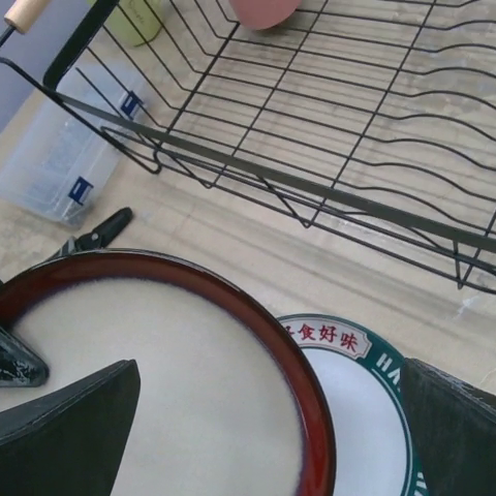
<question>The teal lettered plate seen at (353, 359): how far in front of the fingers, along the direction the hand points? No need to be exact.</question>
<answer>approx. 0.12 meters</answer>
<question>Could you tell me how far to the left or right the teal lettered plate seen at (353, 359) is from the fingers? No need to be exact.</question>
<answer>right: 0.07 meters</answer>
